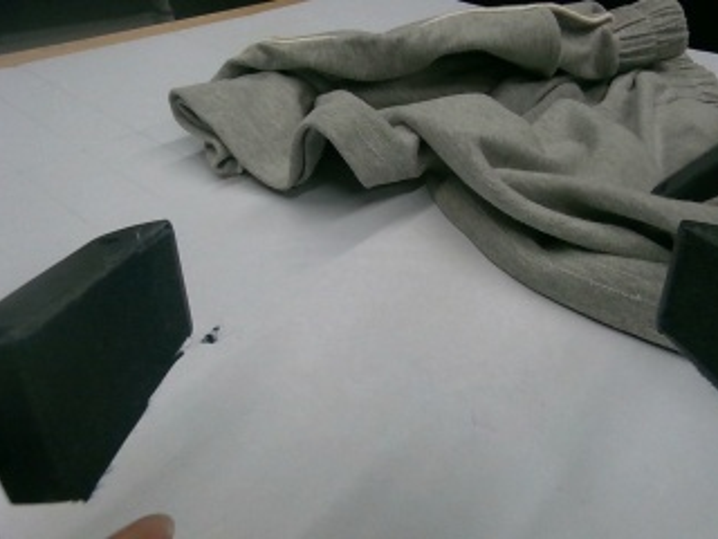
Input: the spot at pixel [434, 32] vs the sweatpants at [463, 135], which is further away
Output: the spot at pixel [434, 32]
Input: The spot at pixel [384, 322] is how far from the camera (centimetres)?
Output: around 16.8 cm
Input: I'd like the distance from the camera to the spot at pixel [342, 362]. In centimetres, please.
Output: around 15.5 cm
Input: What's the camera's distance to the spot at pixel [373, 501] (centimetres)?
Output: around 12.1 cm
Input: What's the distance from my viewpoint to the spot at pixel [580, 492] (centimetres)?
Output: around 12.1 cm
